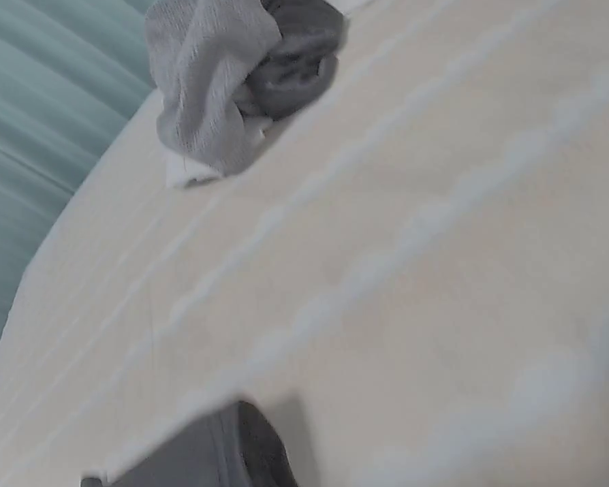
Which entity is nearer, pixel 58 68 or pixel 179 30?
pixel 179 30

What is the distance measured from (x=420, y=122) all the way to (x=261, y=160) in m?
0.122

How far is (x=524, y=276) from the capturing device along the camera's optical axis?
0.111m

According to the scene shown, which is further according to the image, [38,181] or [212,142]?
[38,181]

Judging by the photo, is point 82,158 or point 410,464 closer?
point 410,464

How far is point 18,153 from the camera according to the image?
1.209 meters

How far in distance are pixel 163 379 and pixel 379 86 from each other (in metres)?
0.227

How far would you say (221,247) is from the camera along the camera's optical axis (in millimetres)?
231

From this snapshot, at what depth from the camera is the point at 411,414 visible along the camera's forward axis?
0.344ft

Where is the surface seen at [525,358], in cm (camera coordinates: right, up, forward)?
(6.7, -3.0, 9.6)

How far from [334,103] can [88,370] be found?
0.992 ft

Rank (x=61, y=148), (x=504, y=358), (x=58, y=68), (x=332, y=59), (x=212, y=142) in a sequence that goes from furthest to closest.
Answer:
(x=61, y=148) > (x=58, y=68) > (x=332, y=59) > (x=212, y=142) > (x=504, y=358)

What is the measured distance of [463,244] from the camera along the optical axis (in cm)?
13.1

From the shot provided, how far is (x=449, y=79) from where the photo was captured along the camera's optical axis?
0.622 ft

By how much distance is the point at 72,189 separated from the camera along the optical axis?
4.544 feet

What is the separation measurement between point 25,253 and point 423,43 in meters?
1.917

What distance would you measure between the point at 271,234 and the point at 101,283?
0.897 ft

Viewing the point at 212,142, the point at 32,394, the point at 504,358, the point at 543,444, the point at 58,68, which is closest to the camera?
the point at 543,444

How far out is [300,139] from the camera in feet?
0.813

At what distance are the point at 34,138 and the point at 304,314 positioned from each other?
1592mm

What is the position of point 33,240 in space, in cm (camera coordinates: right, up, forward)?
(-130.3, 8.3, 143.6)

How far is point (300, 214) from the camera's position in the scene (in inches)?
7.84

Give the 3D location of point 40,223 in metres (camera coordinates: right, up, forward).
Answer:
(-1.227, 0.159, 1.410)
